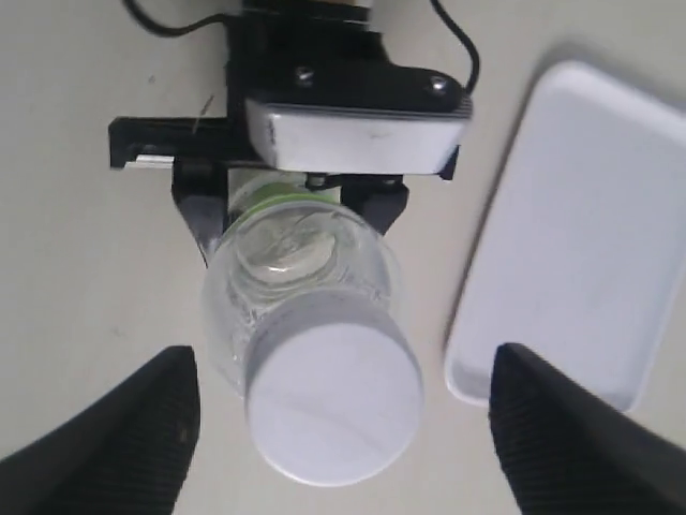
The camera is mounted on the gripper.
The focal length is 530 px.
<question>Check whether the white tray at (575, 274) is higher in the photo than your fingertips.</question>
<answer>yes</answer>
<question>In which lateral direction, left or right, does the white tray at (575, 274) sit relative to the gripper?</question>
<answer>right</answer>
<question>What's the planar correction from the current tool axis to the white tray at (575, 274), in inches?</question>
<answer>right: 7.6 inches and down: 4.2 inches</answer>
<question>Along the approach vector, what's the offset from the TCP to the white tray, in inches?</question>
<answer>around 11.6 inches</answer>
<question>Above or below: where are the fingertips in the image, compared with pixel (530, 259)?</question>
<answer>below</answer>
